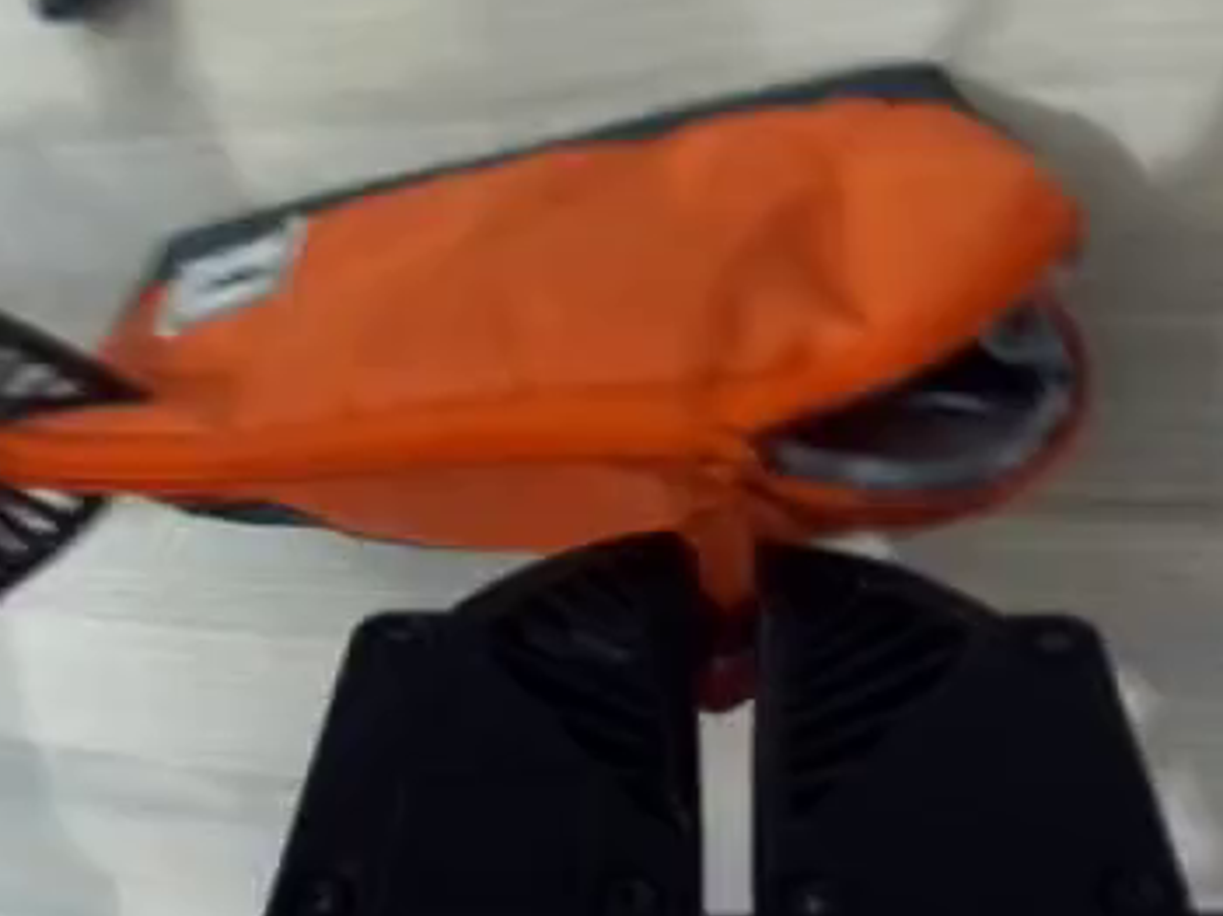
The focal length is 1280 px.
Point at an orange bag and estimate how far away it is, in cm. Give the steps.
Location: (693, 319)
Edge pixels: (128, 492), (1046, 275)
Span in pixels = √((1046 − 128)² + (492 − 275)²) = 943 px
Real span ≈ 16.6 cm
Depth = focal length × real span ÷ span in pixels = 1280 × 16.6 ÷ 943 = 22.5 cm
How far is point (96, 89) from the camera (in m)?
0.33
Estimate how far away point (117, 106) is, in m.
0.33
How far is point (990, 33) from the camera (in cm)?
25.4
